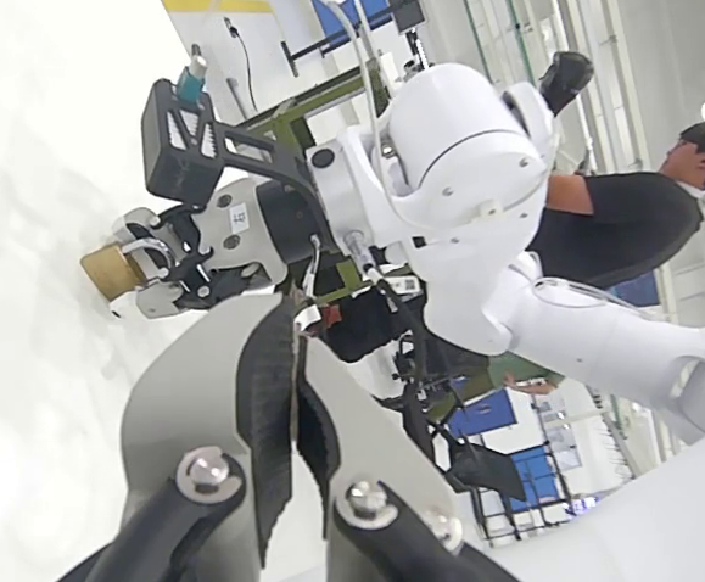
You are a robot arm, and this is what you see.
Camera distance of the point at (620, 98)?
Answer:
5.678 m
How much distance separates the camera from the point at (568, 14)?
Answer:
5.527 m
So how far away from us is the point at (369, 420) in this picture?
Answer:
0.104 m
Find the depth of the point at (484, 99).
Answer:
0.370 m
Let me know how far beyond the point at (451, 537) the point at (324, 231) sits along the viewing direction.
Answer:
0.288 m
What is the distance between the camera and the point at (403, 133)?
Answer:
0.375 m
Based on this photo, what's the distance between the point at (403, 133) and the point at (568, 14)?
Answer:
5.977 m
